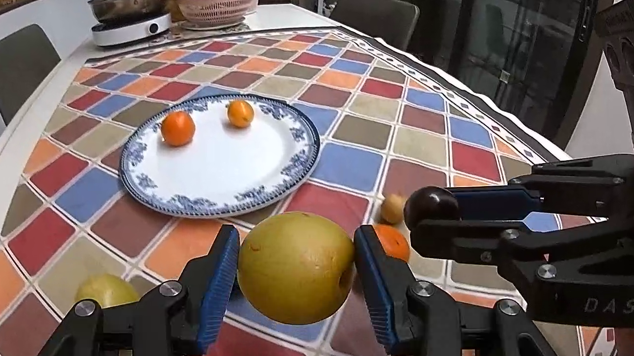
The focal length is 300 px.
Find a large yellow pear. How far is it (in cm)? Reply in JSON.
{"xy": [295, 266], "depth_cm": 9.9}
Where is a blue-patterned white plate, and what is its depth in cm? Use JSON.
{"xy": [230, 170], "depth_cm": 29.7}
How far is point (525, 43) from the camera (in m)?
1.008
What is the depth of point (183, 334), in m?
0.063
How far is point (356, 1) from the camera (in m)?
0.908
